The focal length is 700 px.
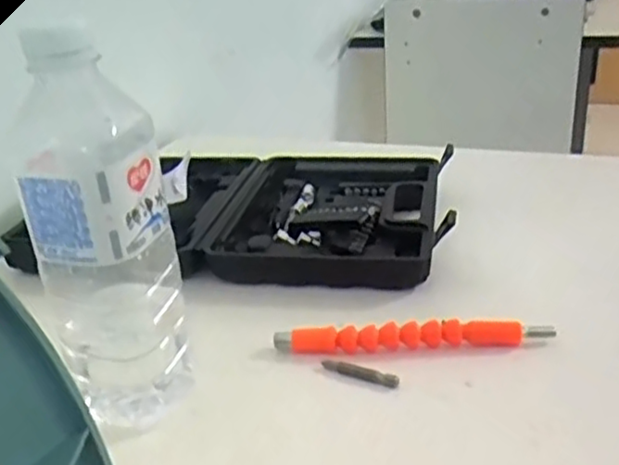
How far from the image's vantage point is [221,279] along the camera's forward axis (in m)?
0.510

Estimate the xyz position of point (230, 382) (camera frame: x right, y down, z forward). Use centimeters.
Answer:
(-4.8, 9.0, 41.8)

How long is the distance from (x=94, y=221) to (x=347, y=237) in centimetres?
25.1

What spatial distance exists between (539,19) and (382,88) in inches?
13.37

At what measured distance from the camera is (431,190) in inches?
23.48

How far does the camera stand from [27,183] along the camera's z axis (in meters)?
0.316

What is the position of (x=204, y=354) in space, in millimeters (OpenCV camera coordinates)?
(-66, 77, 437)

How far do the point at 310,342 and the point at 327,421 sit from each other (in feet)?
0.206

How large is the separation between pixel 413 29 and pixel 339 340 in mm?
1047

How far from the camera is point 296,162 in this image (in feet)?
2.152

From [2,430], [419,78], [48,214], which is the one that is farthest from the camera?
[419,78]

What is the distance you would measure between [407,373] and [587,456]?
0.106 meters

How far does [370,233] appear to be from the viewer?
1.765ft

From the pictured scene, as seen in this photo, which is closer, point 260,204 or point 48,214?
point 48,214

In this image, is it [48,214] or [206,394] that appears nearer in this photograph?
[48,214]

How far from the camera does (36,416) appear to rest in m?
0.170

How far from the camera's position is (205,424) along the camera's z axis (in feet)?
1.268

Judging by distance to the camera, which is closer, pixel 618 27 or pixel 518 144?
pixel 618 27

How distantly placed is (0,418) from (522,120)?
4.518 ft

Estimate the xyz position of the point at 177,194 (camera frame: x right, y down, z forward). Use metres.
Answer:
(-0.113, -0.032, 0.596)

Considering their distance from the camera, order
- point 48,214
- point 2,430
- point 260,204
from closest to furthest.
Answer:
point 2,430 → point 48,214 → point 260,204

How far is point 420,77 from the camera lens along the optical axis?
140.2 centimetres

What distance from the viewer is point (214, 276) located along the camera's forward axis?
50.9cm
